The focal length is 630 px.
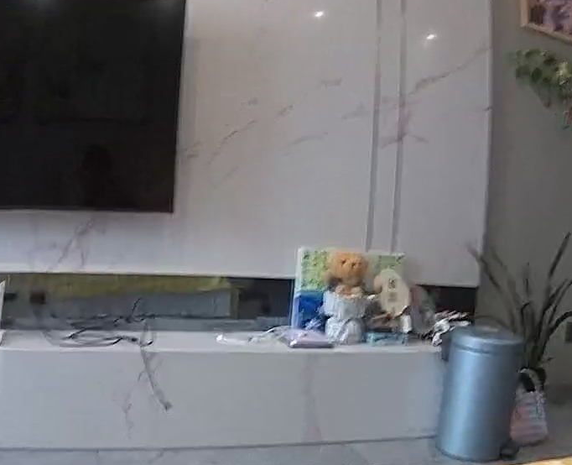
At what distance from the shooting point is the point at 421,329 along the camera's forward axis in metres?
2.11

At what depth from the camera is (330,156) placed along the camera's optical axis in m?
2.09

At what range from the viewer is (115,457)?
1607 millimetres

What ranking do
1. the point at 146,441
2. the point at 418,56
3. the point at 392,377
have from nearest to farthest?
the point at 146,441 < the point at 392,377 < the point at 418,56

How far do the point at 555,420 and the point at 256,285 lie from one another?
50.98 inches

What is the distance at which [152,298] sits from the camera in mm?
1938

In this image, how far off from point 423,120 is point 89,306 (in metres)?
1.30

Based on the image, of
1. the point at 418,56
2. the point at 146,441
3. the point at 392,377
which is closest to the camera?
the point at 146,441

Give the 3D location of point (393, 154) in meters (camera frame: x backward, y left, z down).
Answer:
(-2.159, -0.374, -0.278)

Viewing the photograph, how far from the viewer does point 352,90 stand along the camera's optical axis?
210.3cm

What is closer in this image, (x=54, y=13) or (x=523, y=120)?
(x=54, y=13)

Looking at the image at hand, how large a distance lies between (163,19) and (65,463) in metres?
1.31

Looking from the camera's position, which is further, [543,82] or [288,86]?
[543,82]

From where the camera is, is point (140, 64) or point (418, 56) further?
point (418, 56)

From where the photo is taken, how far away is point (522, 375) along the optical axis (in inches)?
80.72

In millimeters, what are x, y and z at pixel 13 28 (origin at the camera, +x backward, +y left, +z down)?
(-1666, 775, -630)

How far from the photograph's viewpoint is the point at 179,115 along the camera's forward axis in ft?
6.35

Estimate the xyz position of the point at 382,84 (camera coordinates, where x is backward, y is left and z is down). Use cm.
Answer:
(-213.5, -33.5, -52.0)

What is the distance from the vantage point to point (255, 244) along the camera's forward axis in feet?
6.66

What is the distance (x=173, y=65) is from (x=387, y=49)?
77.0 centimetres

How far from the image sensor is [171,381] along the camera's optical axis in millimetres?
1704

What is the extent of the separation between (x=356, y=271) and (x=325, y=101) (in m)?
0.57

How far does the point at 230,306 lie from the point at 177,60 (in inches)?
31.30
